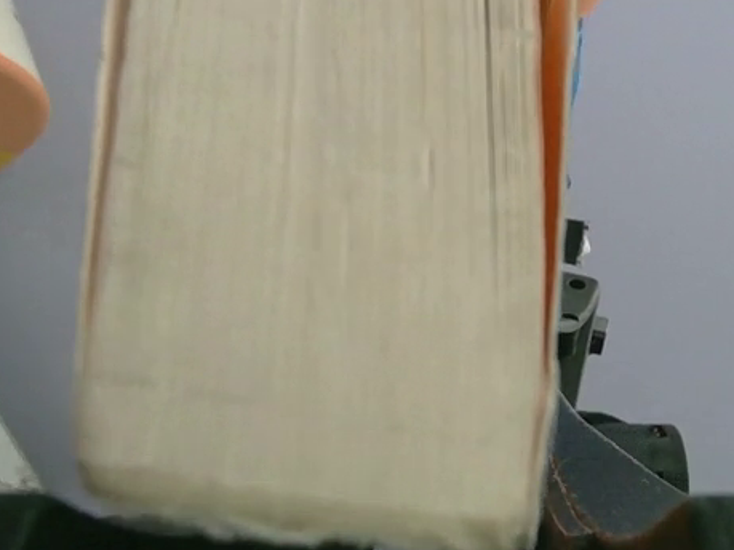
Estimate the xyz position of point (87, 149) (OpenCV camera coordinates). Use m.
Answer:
(-0.254, -0.116, 0.689)

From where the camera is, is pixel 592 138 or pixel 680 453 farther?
pixel 592 138

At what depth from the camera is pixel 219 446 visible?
0.052 m

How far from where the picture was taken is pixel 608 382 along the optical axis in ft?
2.108

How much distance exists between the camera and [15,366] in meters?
0.733

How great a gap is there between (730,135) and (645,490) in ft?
1.926

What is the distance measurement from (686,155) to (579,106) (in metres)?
0.105

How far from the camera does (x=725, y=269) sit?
0.594m

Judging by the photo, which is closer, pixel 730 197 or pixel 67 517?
pixel 67 517

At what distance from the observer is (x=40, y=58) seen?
676 mm

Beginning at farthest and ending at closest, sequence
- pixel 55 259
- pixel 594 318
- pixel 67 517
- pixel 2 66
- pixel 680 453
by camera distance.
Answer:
pixel 55 259 > pixel 2 66 > pixel 680 453 > pixel 594 318 > pixel 67 517

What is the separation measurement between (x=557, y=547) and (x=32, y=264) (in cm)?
73.3

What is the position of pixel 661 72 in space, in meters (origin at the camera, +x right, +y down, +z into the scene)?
(0.253, -0.175, 0.567)

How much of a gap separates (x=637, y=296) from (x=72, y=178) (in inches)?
21.24

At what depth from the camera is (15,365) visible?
733mm

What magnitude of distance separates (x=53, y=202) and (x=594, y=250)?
508mm

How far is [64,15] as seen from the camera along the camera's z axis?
2.183 feet

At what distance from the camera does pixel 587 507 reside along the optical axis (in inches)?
2.78

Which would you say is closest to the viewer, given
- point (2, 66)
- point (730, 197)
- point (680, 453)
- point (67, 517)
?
point (67, 517)

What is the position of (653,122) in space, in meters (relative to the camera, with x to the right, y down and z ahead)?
(0.251, -0.135, 0.578)

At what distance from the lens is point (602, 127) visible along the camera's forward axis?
58.9 cm

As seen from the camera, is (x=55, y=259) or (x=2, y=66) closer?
(x=2, y=66)

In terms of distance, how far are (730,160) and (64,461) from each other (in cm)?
70.4
